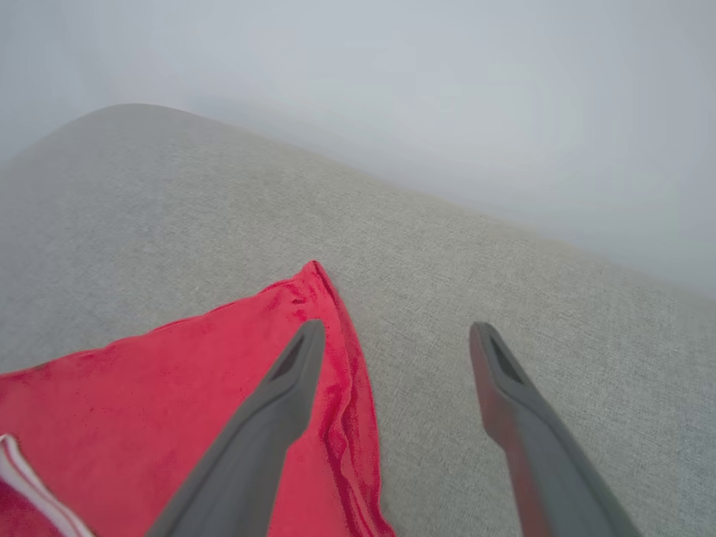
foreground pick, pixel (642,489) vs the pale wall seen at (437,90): Pixel (642,489)
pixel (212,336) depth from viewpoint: 268 millimeters
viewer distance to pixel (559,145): 366 millimeters
